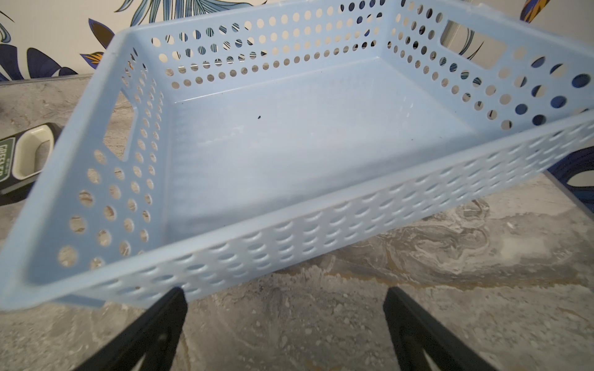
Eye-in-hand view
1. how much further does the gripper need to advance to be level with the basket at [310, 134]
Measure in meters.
Around 0.166 m.
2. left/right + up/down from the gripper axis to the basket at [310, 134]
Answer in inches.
Right by 0.8 in / up by 1.2 in.
